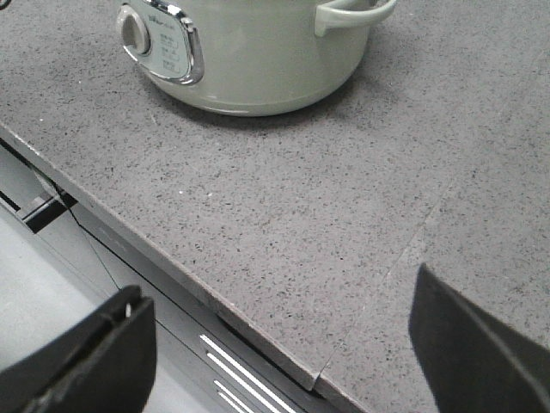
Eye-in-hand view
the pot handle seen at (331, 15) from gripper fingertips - 25.9 cm
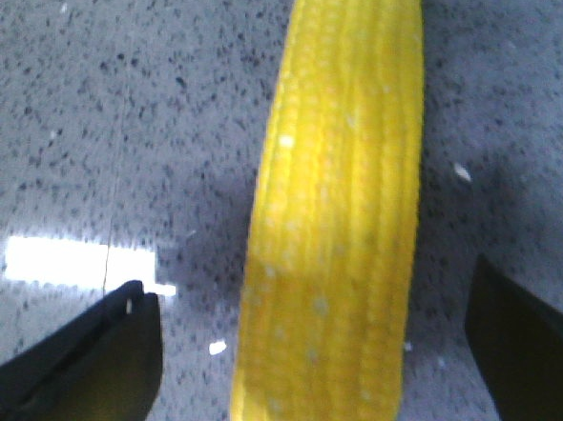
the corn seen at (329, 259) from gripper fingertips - 1.4 cm
